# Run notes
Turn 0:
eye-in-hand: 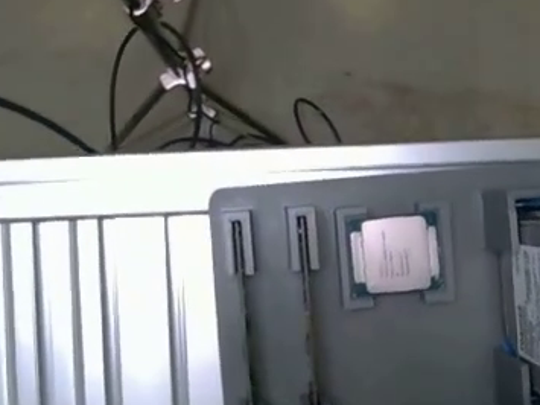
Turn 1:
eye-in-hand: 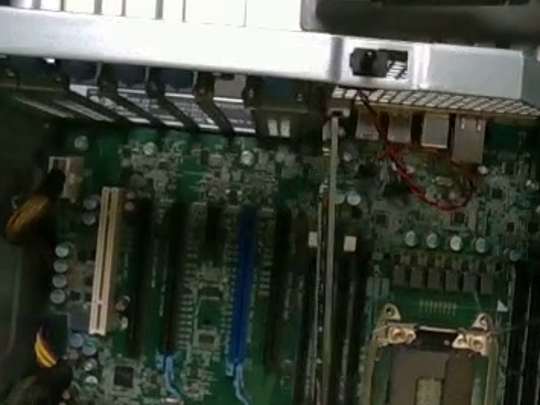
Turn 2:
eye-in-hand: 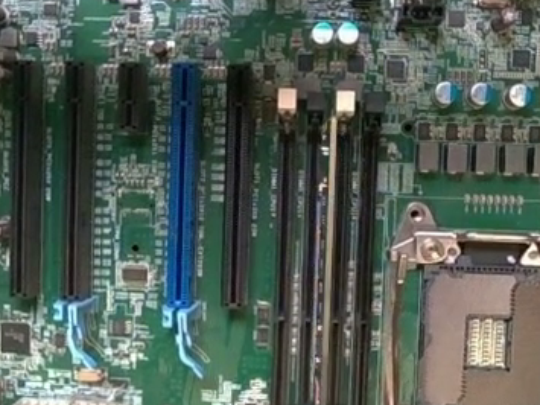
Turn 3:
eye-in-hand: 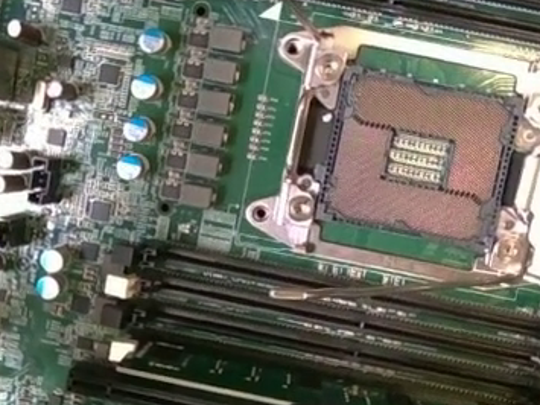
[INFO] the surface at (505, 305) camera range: 20.1 cm
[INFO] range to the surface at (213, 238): 20.5 cm
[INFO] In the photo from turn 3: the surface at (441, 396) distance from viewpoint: 20.3 cm
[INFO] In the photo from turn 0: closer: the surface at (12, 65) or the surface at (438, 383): the surface at (438, 383)
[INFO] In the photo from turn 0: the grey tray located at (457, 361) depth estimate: 35.2 cm
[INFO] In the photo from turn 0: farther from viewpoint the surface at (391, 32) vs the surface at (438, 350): the surface at (391, 32)
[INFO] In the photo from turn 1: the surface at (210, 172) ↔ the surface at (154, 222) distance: 4.5 cm
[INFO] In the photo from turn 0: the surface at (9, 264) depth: 35.8 cm
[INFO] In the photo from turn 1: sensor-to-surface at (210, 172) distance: 36.1 cm
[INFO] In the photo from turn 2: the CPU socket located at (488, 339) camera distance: 22.5 cm
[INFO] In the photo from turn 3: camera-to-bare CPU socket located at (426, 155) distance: 19.8 cm
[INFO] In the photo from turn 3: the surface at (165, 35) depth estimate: 19.3 cm
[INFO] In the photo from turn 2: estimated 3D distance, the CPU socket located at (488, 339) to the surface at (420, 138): 8.0 cm
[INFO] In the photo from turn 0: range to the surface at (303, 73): 122.7 cm
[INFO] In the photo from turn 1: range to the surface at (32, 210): 29.4 cm
